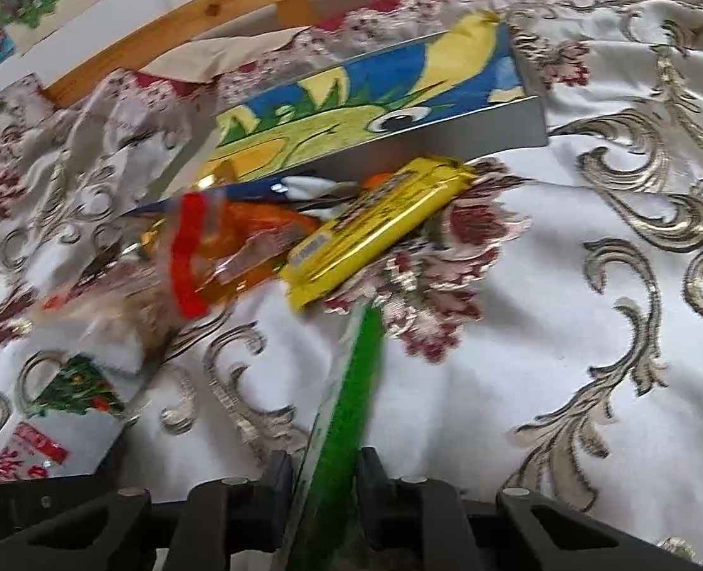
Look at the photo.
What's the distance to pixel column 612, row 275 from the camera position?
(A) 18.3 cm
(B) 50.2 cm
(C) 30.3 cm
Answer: A
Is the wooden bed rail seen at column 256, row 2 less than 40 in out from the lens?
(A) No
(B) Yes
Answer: B
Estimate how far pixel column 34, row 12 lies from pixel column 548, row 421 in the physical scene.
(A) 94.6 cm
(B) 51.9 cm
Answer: A
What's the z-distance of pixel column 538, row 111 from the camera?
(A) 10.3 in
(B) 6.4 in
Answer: A
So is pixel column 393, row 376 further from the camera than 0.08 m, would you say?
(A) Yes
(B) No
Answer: A
